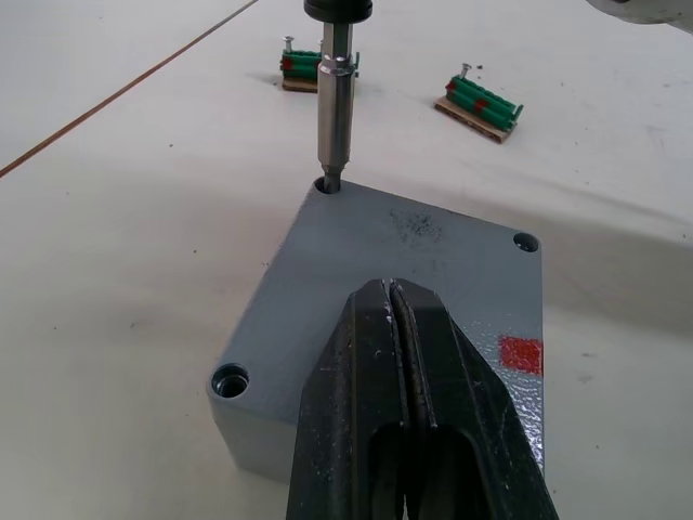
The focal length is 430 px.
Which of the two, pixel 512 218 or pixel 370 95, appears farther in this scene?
pixel 370 95

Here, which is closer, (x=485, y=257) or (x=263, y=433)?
(x=263, y=433)

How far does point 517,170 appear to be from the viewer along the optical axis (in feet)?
0.792

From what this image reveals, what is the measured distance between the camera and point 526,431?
0.284 ft

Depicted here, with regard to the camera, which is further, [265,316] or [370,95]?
[370,95]

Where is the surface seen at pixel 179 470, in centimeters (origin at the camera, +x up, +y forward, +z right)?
(-6.3, 12.6, -5.0)

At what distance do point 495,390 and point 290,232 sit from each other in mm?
71

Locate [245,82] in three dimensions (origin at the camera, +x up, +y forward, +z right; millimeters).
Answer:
(108, 260, -62)

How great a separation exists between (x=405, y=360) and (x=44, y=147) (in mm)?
218

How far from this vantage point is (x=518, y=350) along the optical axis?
0.104m

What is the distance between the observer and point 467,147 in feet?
0.814

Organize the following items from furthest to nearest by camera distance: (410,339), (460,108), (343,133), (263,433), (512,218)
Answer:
(460,108) > (512,218) > (343,133) > (263,433) > (410,339)

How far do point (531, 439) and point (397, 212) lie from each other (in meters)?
0.069

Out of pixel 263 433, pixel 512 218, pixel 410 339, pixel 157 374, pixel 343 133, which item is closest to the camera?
pixel 410 339

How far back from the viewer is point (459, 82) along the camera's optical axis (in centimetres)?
26.2

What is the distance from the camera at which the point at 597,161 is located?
258 mm

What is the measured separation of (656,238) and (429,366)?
8.61 inches

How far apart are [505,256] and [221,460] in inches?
4.12

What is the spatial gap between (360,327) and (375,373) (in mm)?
12

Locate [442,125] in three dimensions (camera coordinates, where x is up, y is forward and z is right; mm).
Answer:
(81, 259, 58)

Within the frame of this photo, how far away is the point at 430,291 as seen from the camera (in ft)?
0.301

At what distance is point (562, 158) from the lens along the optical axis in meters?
0.255

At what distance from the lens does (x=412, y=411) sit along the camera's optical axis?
0.062m
